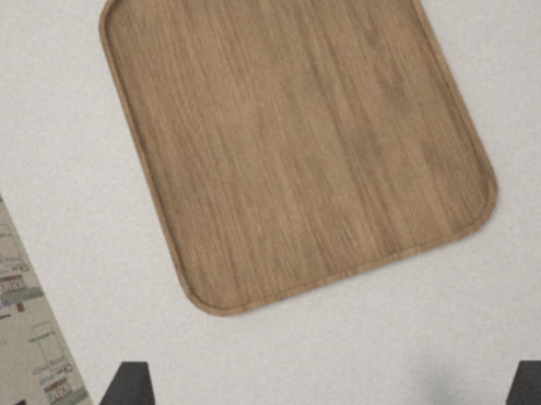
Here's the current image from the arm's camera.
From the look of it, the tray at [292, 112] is 37.4 cm from the camera.
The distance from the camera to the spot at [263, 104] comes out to 38.0 cm.
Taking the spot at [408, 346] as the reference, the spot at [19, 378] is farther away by 28.1 cm.
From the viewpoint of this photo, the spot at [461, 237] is 33.8 cm away.
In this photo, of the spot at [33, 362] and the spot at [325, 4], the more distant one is the spot at [33, 362].
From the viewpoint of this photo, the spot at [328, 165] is 36.7 cm away.
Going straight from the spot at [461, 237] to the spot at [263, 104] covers 18.9 cm.
